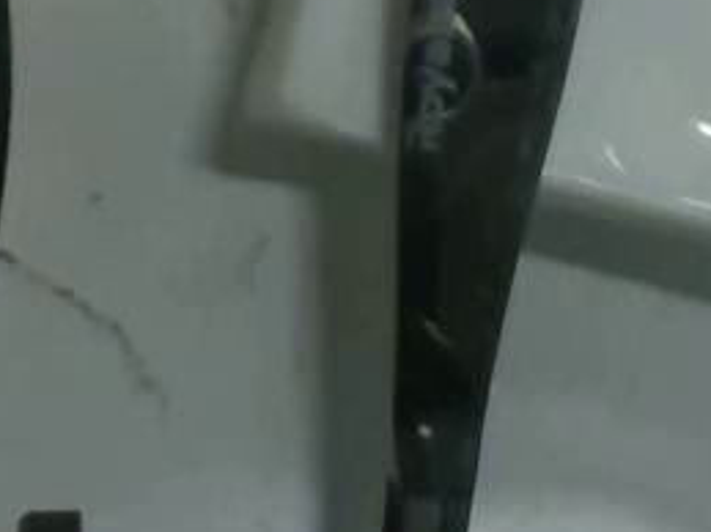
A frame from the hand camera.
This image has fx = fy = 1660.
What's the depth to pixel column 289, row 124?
Roughly 198 millimetres

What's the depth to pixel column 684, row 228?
Roughly 201 millimetres

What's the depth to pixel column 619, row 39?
Roughly 197 millimetres

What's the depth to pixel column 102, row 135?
Roughly 204 millimetres

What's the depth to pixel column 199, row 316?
Roughly 207 millimetres

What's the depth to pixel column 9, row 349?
Roughly 203 millimetres

